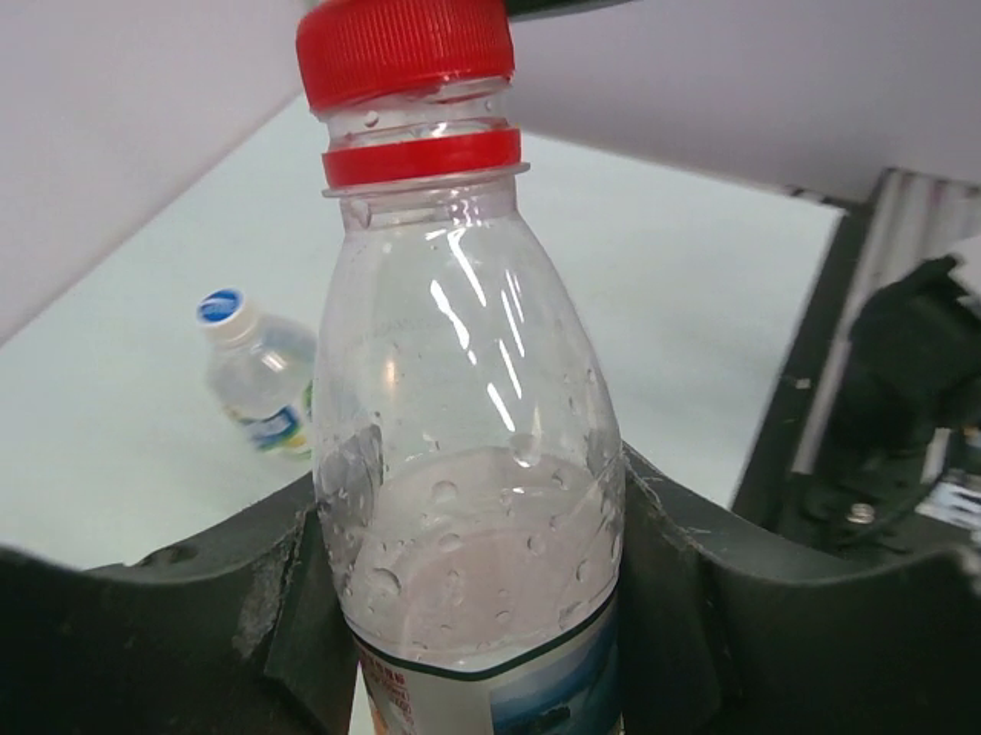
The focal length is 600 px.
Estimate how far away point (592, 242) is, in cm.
60.9
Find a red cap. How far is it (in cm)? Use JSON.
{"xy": [362, 49], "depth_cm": 7.9}
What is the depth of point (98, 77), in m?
0.61
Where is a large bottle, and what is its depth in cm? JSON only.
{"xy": [468, 460], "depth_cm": 8.6}
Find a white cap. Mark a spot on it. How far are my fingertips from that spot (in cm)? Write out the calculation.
Where the fingertips would meet: pixel (488, 443), depth ≈ 14.9 cm
White cap: pixel (226, 314), depth ≈ 33.0 cm
Ahead = object depth − fingertip depth = 33.0 − 14.9 = 18.1 cm
Right of the fingertips ≈ -14.8 cm
Down from the fingertips ≈ -5.0 cm
Straight-line distance = √(ahead² + right² + down²) = √(18.1² + (-14.8)² + (-5.0)²) = 23.9 cm
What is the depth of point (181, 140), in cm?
70.5
